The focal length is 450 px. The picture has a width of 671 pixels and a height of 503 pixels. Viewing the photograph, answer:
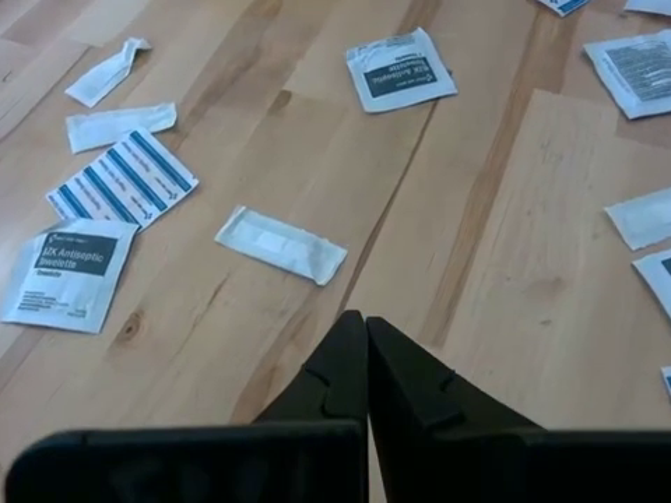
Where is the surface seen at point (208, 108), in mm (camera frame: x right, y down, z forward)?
(-72, -82, 257)

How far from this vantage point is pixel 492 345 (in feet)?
0.587

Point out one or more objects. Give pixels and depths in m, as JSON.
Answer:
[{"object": "plain white packet", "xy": [283, 243], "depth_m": 0.210}, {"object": "printed antiseptic packet", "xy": [66, 273], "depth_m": 0.211}, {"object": "blue-striped strip", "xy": [123, 176], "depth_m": 0.238}]

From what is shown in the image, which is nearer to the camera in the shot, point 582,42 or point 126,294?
point 126,294

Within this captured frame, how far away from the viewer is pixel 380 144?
0.765ft

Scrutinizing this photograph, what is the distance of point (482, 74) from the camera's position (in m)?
0.250

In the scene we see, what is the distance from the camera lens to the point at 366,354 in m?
0.084

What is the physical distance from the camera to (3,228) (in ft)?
0.753

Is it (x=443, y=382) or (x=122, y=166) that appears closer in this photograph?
(x=443, y=382)

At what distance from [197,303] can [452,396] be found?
0.503ft

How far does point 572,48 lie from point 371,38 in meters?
0.113

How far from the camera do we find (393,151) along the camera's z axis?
23.0 centimetres

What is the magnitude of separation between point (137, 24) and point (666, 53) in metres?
0.320

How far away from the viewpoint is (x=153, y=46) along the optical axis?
290 millimetres

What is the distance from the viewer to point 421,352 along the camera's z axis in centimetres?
8.4

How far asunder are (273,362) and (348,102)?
0.480 ft

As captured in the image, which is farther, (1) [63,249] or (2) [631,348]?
(1) [63,249]

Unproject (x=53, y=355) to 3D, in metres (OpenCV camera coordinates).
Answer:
(-0.123, 0.045, 0.193)
